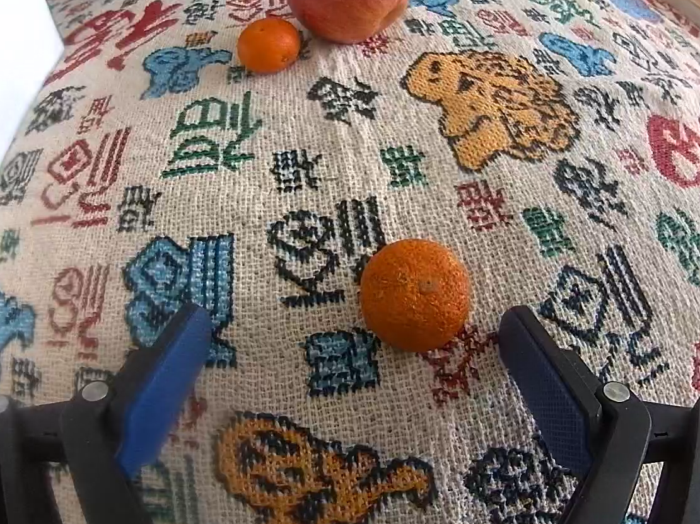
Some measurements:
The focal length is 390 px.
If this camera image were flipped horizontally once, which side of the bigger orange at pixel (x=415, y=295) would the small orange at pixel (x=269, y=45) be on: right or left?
right
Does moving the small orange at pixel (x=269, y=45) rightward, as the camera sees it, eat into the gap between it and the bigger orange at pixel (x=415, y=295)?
yes
